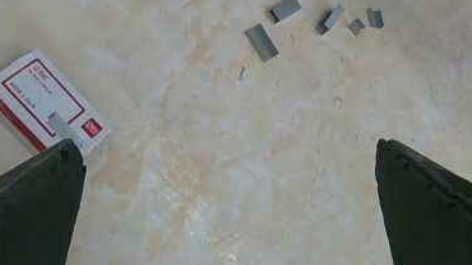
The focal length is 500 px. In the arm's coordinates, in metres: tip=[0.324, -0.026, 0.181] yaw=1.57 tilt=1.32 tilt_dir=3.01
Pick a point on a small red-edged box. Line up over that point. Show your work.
Small red-edged box: at (32, 92)
Going straight down, the gripper lands at: (107, 231)
Offset right in the image ≈ -0.055 m
Offset up in the image ≈ 0.072 m
Image right, in the arm's axes = (cos(yaw), sin(yaw)) = (cos(1.57), sin(1.57)) = (0.001, 1.000)
Image up, in the arm's axes = (-sin(yaw), cos(yaw)) = (-1.000, 0.001)
Move = offset right * image right + offset up * image up = -0.055 * (0.001, 1.000) + 0.072 * (-1.000, 0.001) = (-0.072, -0.055) m
New position = tip + move = (0.324, -0.026) + (-0.072, -0.055) = (0.252, -0.081) m
Length of the move = sqrt((-0.072)^2 + (-0.055)^2) = 0.091 m
Lined up before the move (within 0.02 m)? 0.091 >= 0.02, so no
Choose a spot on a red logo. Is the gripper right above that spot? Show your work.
Red logo: at (91, 126)
Going straight down, the gripper lands at: (107, 231)
Offset right in the image ≈ -0.019 m
Offset up in the image ≈ 0.058 m
Image right, in the arm's axes = (cos(yaw), sin(yaw)) = (cos(1.57), sin(1.57)) = (0.001, 1.000)
Image up, in the arm's axes = (-sin(yaw), cos(yaw)) = (-1.000, 0.001)
Move = offset right * image right + offset up * image up = -0.019 * (0.001, 1.000) + 0.058 * (-1.000, 0.001) = (-0.058, -0.019) m
New position = tip + move = (0.324, -0.026) + (-0.058, -0.019) = (0.266, -0.045) m
Length of the move = sqrt((-0.058)^2 + (-0.019)^2) = 0.061 m
Lined up (within 0.02 m)? 0.061 >= 0.02, so no
